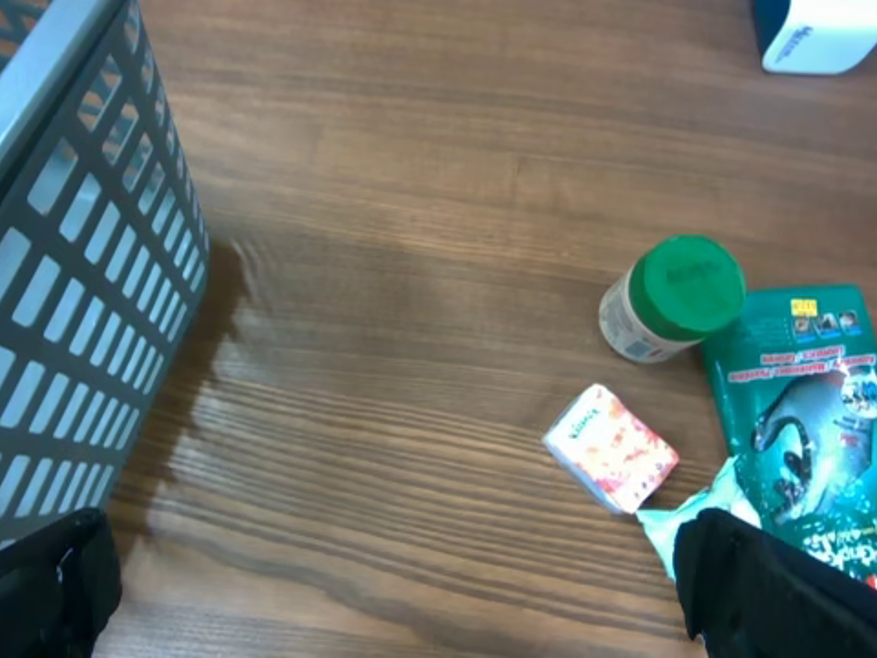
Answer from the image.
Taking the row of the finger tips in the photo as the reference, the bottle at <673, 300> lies above it.
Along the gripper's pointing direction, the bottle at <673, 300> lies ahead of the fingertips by 0.267 meters.
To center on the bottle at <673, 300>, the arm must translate right.
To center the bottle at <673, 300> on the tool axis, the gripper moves 0.166 meters to the right and 0.073 meters down.
